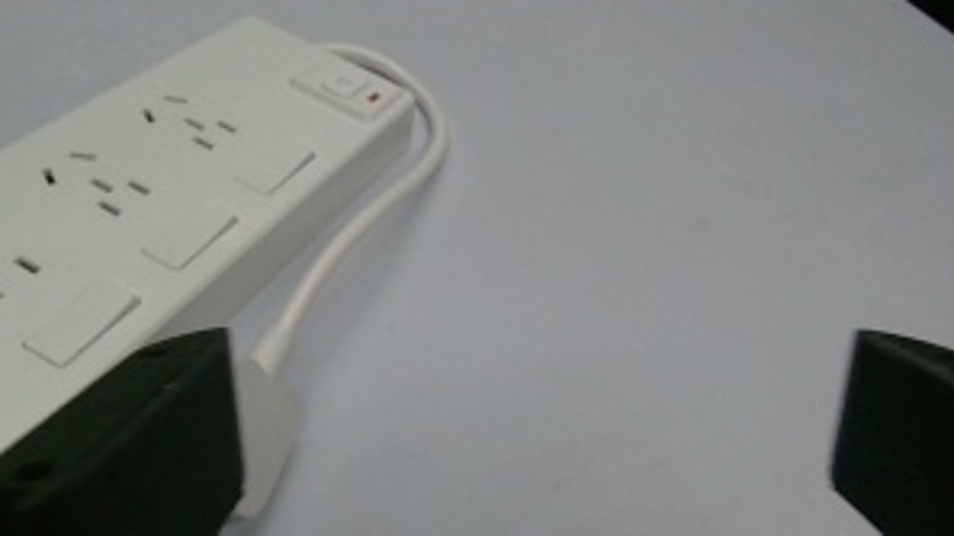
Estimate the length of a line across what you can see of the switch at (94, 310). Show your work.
Physical size ≈ 2.9 cm
Edges: (41, 355), (125, 285)
Size in the image = √((125 − 41)² + (355 − 285)²) = 109 px
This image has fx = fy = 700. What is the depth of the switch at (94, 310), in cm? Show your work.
Depth = focal length × physical size / size in the image = 700 × 2.9 / 109 = 18.6 cm
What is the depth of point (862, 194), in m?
0.380
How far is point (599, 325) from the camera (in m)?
0.271
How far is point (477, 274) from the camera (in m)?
0.273
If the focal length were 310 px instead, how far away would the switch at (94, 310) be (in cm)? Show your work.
Depth = focal length × physical size / size in the image = 310 × 2.9 / 109 = 8.2 cm
